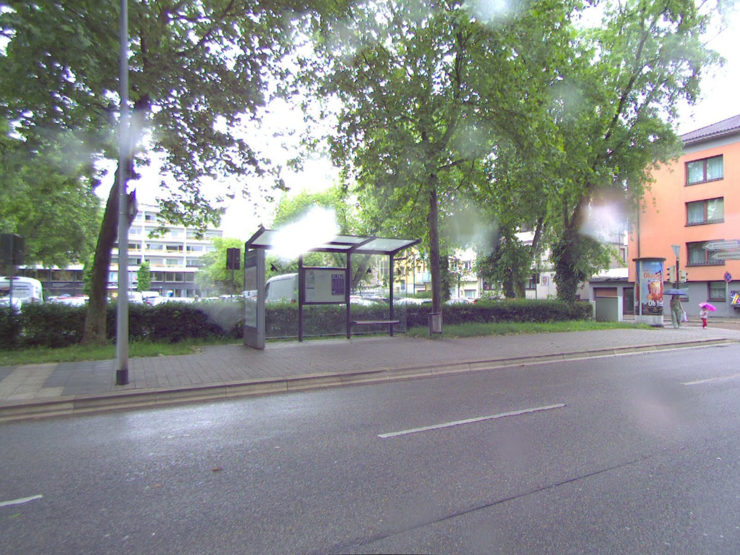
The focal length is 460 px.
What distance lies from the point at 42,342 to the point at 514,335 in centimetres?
1205

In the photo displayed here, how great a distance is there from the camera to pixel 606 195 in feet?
62.1

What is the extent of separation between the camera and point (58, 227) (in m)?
50.8

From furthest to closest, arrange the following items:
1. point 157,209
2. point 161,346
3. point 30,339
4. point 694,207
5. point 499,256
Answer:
point 694,207, point 499,256, point 157,209, point 30,339, point 161,346

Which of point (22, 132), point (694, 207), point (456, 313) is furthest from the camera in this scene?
point (694, 207)

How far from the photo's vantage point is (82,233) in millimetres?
51942

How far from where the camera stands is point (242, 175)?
46.2 feet

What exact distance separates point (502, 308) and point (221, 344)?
12070 millimetres

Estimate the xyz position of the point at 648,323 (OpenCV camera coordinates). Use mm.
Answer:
(11649, 1866, 18589)

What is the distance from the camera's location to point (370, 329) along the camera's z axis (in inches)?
642

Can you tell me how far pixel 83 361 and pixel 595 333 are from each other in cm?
1355

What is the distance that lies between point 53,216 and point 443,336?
1892 inches

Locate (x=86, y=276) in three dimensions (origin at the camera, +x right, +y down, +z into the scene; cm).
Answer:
(-671, -1, 1106)

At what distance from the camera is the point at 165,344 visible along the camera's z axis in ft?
35.7

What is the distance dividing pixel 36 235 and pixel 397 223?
46.0 metres

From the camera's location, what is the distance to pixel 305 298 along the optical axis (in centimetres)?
1302

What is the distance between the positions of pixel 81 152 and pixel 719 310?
127 feet

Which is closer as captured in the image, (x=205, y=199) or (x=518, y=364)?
(x=518, y=364)

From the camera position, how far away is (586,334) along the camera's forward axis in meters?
13.9

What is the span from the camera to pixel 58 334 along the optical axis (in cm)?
1163

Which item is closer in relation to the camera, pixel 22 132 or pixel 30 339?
pixel 22 132

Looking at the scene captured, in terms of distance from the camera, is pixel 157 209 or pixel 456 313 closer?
pixel 157 209

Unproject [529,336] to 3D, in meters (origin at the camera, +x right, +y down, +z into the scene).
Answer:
(4.66, 1.67, 13.10)
